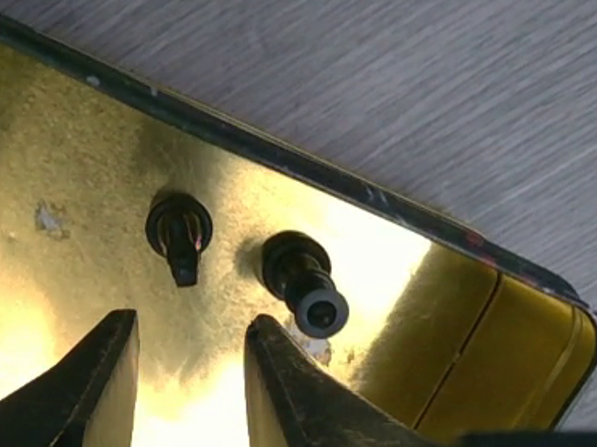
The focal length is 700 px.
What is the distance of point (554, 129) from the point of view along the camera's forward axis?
204mm

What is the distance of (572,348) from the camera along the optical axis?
16.5 centimetres

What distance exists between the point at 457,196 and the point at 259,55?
0.225 ft

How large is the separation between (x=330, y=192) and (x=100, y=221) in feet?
0.243

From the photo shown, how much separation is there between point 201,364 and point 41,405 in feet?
0.363

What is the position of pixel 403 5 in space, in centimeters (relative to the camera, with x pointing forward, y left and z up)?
(18.7, -2.6, 5.6)

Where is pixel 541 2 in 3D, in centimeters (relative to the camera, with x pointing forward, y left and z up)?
(19.4, -6.3, 5.8)

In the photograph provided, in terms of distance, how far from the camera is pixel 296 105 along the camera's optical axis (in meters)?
0.188

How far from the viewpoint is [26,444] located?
7.5 centimetres

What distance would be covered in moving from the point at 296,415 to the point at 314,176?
0.200 feet

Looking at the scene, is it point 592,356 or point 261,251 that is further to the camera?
point 261,251

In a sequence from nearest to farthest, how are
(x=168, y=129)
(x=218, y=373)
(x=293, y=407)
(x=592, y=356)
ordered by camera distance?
(x=293, y=407), (x=592, y=356), (x=168, y=129), (x=218, y=373)

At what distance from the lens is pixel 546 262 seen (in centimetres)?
21.4

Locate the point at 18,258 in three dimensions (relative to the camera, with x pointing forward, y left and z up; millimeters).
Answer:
(180, 76, -9)

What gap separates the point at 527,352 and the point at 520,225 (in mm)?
42

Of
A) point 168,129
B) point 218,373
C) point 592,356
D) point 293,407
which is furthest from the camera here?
point 218,373

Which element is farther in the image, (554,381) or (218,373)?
(218,373)

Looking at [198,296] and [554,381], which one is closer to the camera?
[554,381]

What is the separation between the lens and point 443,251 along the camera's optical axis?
8.00 inches

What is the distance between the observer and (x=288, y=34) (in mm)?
183

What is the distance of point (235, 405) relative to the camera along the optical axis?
20.3cm

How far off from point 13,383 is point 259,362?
4.32 inches

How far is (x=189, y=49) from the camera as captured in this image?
17.9cm
